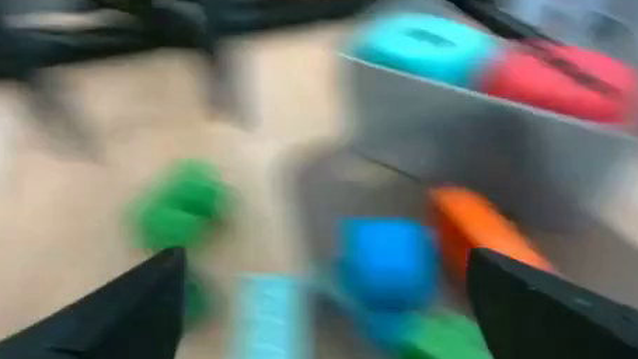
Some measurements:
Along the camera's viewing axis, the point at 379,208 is 12.2 inches out.
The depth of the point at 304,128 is 15.1 inches.
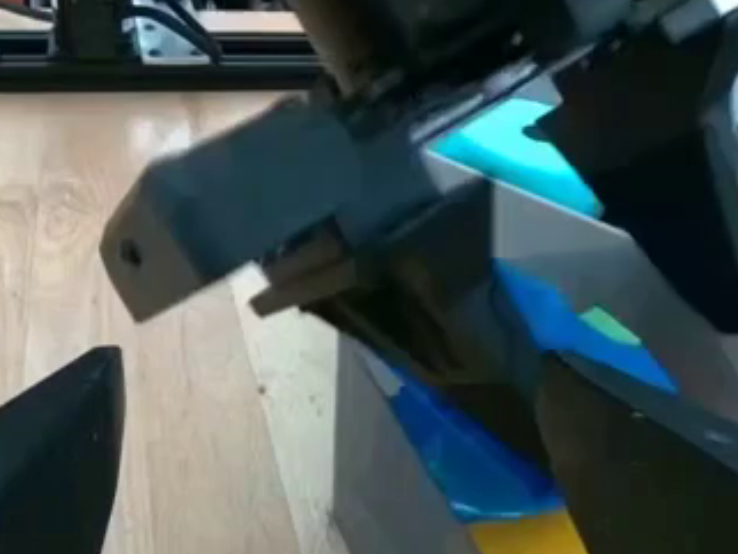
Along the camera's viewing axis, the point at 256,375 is 12.1 inches out.
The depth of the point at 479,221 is 5.3 inches.
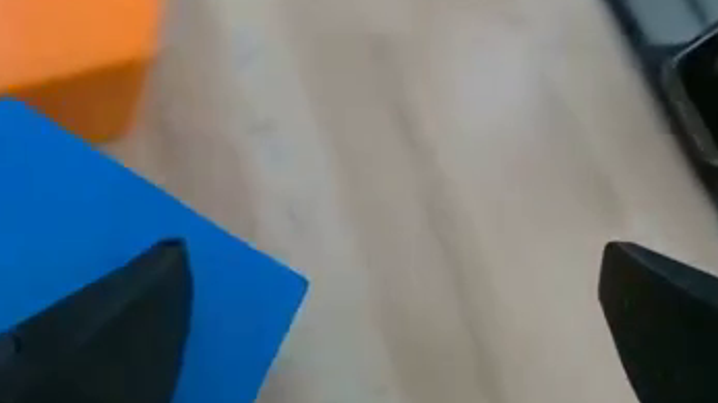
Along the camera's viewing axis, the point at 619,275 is 4.1 inches out.
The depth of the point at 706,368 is 3.3 inches.
